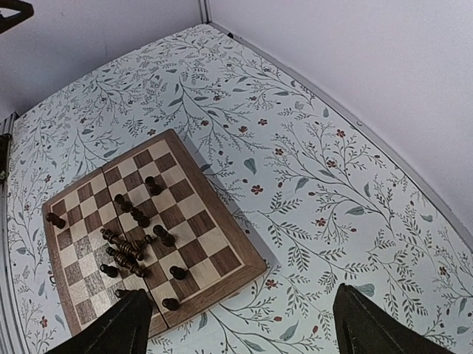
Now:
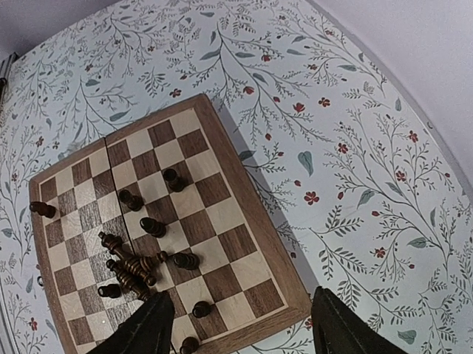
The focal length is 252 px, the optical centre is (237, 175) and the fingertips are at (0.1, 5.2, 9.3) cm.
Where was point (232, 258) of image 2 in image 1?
[198, 234]
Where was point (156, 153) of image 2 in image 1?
[140, 172]
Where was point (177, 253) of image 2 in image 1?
[158, 236]
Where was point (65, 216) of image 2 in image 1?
[73, 225]
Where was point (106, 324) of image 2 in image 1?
[106, 300]
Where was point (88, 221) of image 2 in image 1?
[91, 225]
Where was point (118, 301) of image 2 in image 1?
[116, 280]
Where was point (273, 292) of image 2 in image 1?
[231, 255]
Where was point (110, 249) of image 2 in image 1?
[109, 239]
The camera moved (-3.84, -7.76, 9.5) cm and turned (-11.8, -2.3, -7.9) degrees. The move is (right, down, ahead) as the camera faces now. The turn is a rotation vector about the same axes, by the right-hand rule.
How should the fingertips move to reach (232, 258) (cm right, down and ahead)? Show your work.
In image 1: (198, 234)
Lens distortion: small
Without the rotation = (198, 234) rotated by (11.8, 2.3, 7.9) degrees = (205, 176)
Shift in y = 176 - 258 = -82 px
Pixels from centre = 176 - 175 = 1 px
Depth = (focal length * move down - pixels from centre * move ahead) / shift = (252 * (-7.76) - 1 * 9.5) / (-82) = (-1955.52 - 9.5) / (-82) = -1965.02 / (-82) = 24.0 cm
Right of the camera ~ -0.5 cm
Down from the camera ~ 8.2 cm
Offset = (right, down, depth) - fingertips = (-0.5, 8.2, 24.0) - (0.1, 5.2, 9.3) = (-0.6, 3.0, 14.7) cm
Is that point where the fingertips would close? no
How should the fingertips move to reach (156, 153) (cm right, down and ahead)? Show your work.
In image 1: (140, 172)
Lens distortion: small
Without the rotation = (140, 172) rotated by (11.8, 2.3, 7.9) degrees = (154, 107)
Shift in y = 107 - 153 = -46 px
Pixels from centre = 107 - 175 = -68 px
Depth = (focal length * move down - pixels from centre * move ahead) / shift = (252 * (-7.76) - (-68) * 9.5) / (-46) = (-1955.52 - (-646)) / (-46) = -1309.52 / (-46) = 28.5 cm
Right of the camera ~ -9.6 cm
Down from the camera ~ -2.6 cm
Offset = (right, down, depth) - fingertips = (-9.6, -2.6, 28.5) - (0.1, 5.2, 9.3) = (-9.7, -7.8, 19.2) cm
Is that point where the fingertips would close? no
